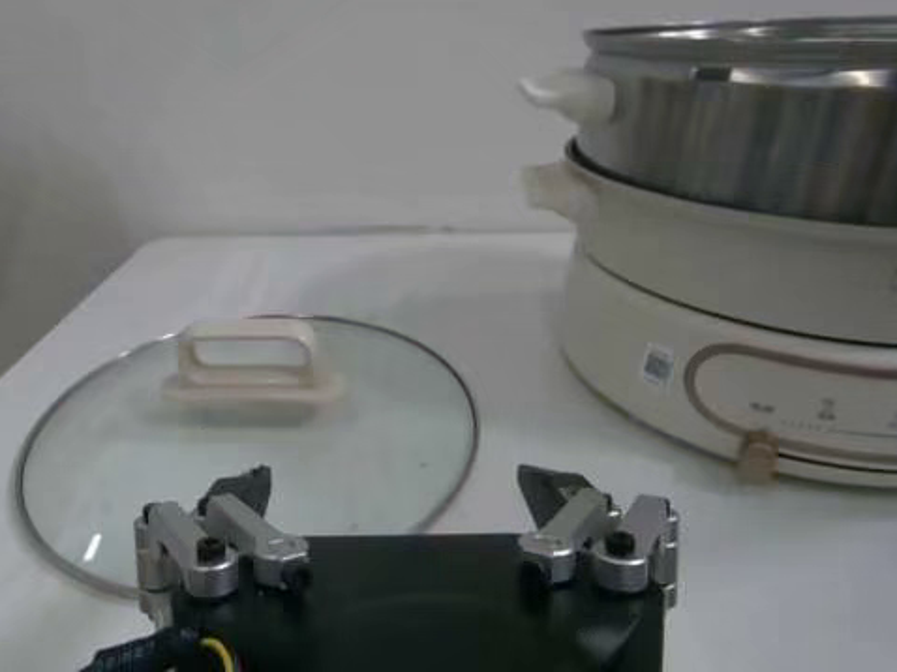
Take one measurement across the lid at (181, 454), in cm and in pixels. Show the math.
Physical size ≈ 28.2 cm
Endpoints: (18, 491), (468, 391)
Apparent size = √((468 - 18)² + (491 - 391)²) = 461 px
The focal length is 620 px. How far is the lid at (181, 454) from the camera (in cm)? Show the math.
Distance = focal length × physical size / apparent size = 620 × 28.2 / 461 = 37.9 cm
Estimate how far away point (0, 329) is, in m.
0.824
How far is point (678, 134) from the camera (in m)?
0.298
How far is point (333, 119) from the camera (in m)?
0.676
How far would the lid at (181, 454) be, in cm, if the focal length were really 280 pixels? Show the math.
Distance = focal length × physical size / apparent size = 280 × 28.2 / 461 = 17.1 cm
